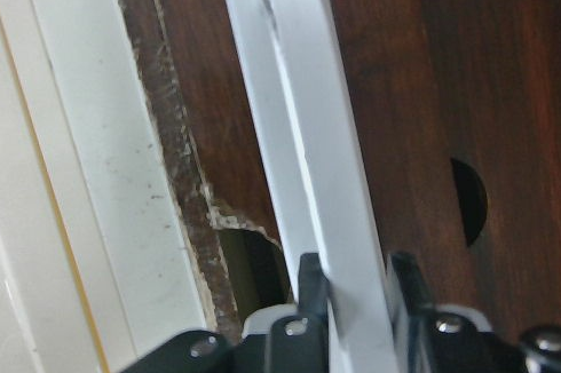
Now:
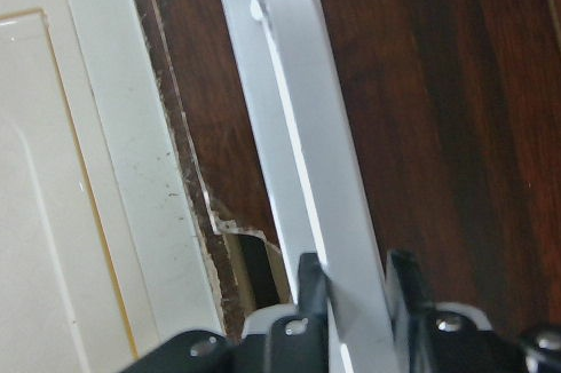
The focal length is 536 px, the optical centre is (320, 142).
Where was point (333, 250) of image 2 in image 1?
moved
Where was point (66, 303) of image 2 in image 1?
[25, 328]
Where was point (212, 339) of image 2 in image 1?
on the gripper
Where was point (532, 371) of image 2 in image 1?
on the gripper
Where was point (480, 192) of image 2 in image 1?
[538, 200]
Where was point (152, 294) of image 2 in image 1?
[132, 318]
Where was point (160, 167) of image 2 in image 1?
[140, 163]
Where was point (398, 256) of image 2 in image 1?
on the gripper
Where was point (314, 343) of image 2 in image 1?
on the gripper
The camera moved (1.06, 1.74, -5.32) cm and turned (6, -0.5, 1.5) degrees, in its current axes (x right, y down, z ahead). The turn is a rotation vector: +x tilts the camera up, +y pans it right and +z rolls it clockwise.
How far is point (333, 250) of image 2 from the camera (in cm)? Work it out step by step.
Match in image 1: it moved, so can't triangulate
Estimated depth ≈ 14.0 cm
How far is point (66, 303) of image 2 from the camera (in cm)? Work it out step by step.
Match in image 1: (25, 328)
Lens distortion: small
With the camera's turn undone = (25, 328) rotated by (-6, 0.5, -1.5) degrees = (24, 400)
Shift in y = 400 - 303 = 97 px
Pixels from centre = 400 - 142 = 258 px
Depth = (focal length * move down - pixels from centre * move ahead) / shift = (536 * 1.74 - 258 * (-5.32)) / 97 = (932.64 - (-1372.56)) / 97 = 2305.2 / 97 = 23.8 cm
